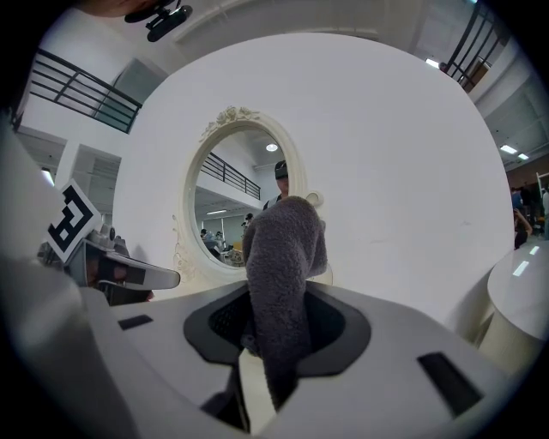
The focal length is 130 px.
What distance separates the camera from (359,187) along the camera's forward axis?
334mm

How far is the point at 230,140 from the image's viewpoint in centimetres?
49.8

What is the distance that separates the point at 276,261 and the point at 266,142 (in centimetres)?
46.4

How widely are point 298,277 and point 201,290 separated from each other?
0.562 meters

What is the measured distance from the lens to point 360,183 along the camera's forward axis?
334 mm

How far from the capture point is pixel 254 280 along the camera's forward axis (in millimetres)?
78

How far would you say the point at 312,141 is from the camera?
14.66 inches

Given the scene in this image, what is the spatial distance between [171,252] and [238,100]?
77.1 centimetres

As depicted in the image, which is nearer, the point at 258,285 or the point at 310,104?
the point at 258,285

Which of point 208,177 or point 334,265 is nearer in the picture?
point 334,265

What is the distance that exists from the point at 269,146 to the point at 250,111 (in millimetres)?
189

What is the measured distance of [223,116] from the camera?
0.454 meters

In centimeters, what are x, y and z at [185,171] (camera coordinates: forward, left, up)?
(50.5, 41.8, 21.8)

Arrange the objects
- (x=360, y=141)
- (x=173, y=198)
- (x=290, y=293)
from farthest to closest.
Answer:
(x=173, y=198) → (x=360, y=141) → (x=290, y=293)

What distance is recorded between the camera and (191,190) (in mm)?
526

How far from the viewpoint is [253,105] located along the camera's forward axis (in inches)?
17.03

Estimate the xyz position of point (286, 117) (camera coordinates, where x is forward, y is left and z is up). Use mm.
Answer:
(397, -36, 369)

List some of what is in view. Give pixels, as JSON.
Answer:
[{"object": "oval mirror", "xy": [244, 207]}]
